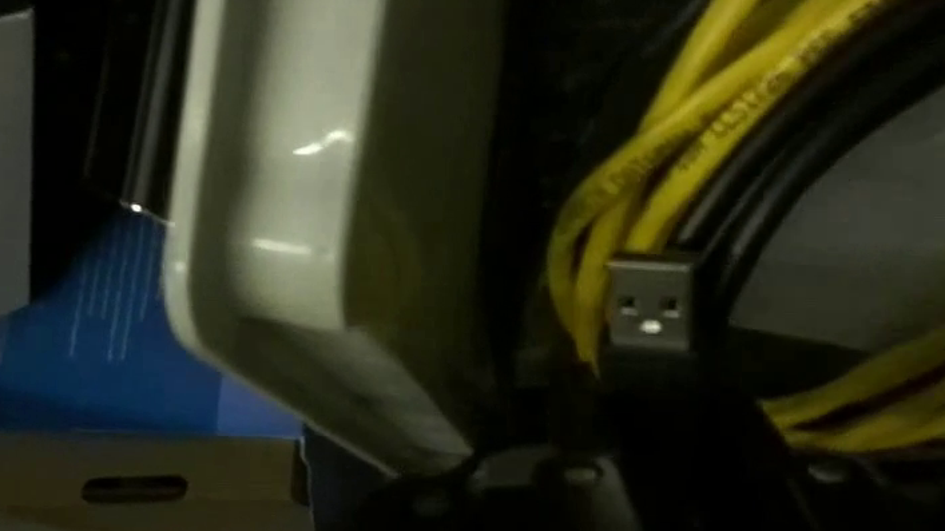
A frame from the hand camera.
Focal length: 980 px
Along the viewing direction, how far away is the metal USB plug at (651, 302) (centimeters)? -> About 15.4 centimeters.
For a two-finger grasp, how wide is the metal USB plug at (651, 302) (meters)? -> 0.013 meters
